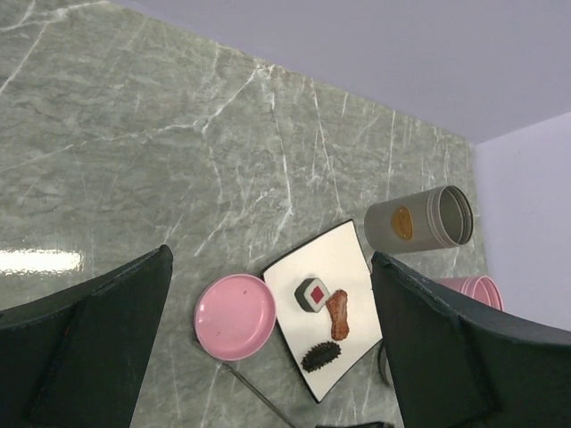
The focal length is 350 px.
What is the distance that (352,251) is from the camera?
0.614 metres

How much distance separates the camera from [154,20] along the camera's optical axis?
49.5 centimetres

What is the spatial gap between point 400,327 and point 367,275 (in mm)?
529

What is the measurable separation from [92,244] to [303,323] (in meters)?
0.313

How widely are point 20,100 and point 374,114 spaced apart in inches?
24.24

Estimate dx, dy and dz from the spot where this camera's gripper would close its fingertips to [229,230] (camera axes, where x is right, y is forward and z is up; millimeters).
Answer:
(-73, 354, -3)

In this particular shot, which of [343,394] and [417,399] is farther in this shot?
[343,394]

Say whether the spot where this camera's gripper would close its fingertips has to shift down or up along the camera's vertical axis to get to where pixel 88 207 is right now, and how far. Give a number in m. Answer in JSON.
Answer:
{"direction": "up", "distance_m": 0.028}

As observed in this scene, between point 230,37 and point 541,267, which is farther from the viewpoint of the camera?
point 541,267

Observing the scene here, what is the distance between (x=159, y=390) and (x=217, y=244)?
0.193 metres

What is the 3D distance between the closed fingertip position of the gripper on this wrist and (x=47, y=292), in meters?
0.334

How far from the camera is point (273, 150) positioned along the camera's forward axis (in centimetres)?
57.5

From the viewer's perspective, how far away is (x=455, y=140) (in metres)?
0.935

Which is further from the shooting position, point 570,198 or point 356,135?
point 570,198

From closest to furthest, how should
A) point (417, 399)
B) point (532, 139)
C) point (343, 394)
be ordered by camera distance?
point (417, 399)
point (343, 394)
point (532, 139)

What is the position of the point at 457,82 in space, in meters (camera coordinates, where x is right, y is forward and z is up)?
(0.351, 0.703, 0.272)

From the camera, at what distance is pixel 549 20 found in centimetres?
54.5

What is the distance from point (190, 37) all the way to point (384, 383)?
662 millimetres

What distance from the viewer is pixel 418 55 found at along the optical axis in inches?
24.27

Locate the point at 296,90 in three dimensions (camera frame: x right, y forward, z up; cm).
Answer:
(2.2, 62.9, 22.7)

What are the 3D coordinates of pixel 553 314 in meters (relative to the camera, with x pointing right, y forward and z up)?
(0.646, 0.828, -0.235)

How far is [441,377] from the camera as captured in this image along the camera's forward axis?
3.27 inches

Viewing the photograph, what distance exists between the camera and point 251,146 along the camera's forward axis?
21.67 inches

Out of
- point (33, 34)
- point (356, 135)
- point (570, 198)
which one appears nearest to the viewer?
point (33, 34)

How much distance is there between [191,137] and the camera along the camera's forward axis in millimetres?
495

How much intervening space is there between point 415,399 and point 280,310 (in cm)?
42.5

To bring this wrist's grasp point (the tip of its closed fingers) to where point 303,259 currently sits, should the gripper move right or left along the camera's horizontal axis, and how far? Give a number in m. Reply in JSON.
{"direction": "right", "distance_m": 0.037}
